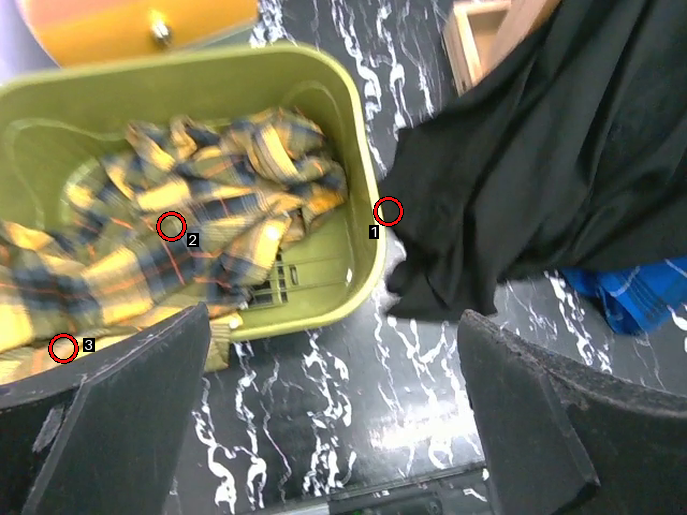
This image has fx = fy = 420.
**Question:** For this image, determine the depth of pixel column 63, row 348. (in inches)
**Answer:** 13.2in

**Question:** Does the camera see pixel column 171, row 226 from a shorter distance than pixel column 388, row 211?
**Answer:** yes

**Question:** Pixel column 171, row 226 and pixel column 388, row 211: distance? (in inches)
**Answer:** 10.5in

